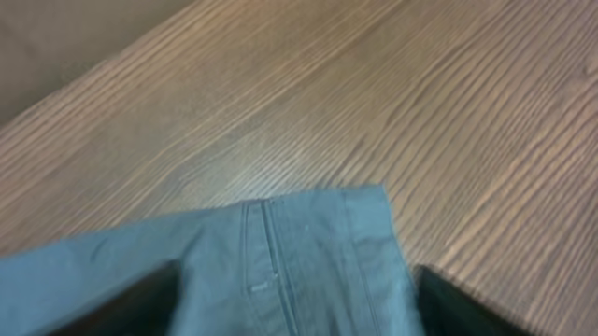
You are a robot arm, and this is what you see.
**How far back from the shorts at (299, 252) is pixel (511, 22) along the optical axis?**
around 97 millimeters

**Measure the shorts at (299, 252) to pixel (514, 53), straight line.**
around 326 millimeters

**Depth estimate for pixel (558, 28), please.**
around 354 millimeters

**Tell me which of pixel (514, 53) and pixel (441, 202) sits nearer to the lens.**
pixel (441, 202)

**Pixel (558, 28) and pixel (160, 32): distance?**
around 461 millimeters

**Where along the depth axis is pixel (301, 21), counting from the camera?**
around 347 millimeters

